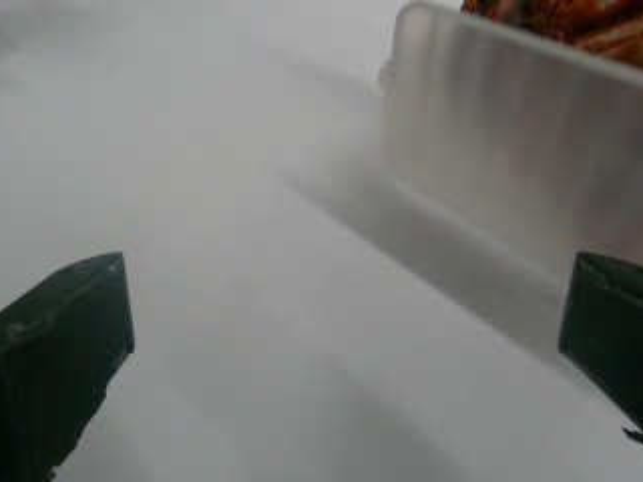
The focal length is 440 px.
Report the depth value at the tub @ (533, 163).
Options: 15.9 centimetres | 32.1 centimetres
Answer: 15.9 centimetres
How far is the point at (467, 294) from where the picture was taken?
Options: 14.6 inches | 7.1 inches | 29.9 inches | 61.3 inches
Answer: 7.1 inches
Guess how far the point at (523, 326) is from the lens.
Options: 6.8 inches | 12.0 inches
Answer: 6.8 inches
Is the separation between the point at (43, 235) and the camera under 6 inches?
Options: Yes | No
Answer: No
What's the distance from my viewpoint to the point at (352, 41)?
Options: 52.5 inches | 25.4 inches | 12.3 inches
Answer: 12.3 inches
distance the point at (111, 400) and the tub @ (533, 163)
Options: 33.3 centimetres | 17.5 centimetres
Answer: 17.5 centimetres
